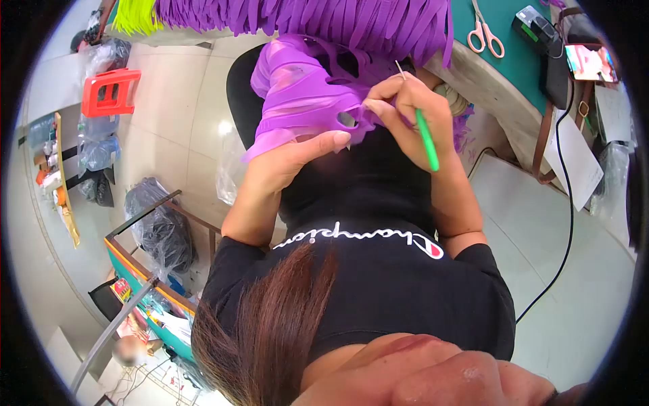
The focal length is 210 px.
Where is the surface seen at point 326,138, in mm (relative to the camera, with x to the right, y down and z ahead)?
(0, -60, 200)

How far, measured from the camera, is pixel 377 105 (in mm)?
191

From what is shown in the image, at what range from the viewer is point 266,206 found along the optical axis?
0.258m

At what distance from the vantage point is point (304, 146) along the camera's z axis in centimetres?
19.6

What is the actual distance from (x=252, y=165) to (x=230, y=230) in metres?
0.161

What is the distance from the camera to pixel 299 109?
7.27 inches

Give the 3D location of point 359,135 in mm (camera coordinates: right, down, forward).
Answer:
(38, -73, 231)

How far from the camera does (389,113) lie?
18.8cm

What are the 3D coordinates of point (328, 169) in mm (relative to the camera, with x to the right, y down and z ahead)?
(6, -61, 426)

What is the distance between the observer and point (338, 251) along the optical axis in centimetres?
23.6

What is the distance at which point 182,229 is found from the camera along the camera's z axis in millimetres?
1268

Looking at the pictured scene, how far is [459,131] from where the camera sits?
720mm

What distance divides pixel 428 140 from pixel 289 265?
0.192 m

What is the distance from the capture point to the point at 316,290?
0.192 meters
